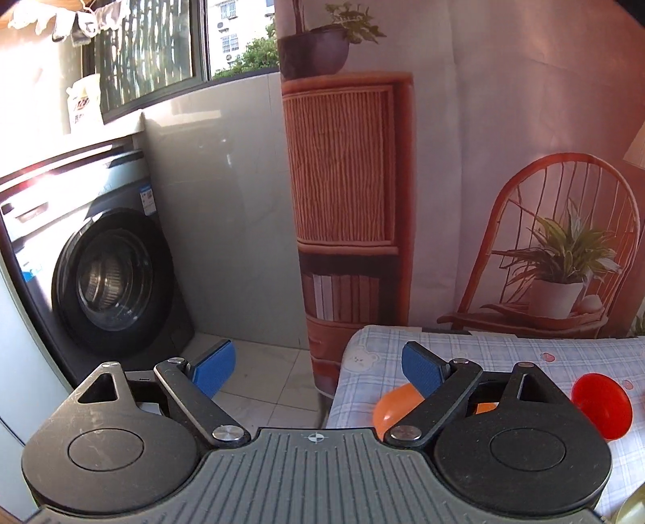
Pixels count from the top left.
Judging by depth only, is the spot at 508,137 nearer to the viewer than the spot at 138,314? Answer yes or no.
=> Yes
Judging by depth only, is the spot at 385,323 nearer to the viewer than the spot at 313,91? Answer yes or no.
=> No
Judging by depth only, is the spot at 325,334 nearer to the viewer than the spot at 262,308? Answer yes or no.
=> Yes
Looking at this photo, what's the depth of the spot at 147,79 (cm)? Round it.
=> 88 cm
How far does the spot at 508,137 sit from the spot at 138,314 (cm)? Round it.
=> 101 cm
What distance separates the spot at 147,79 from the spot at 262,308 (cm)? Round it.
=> 106 cm
